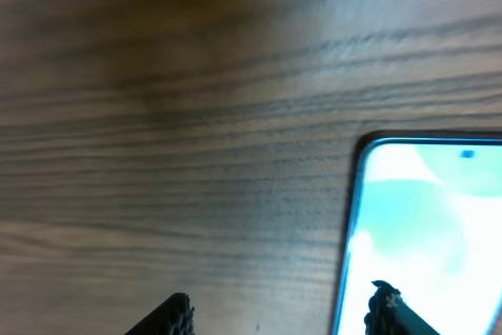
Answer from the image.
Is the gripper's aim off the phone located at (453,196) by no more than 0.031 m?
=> No.
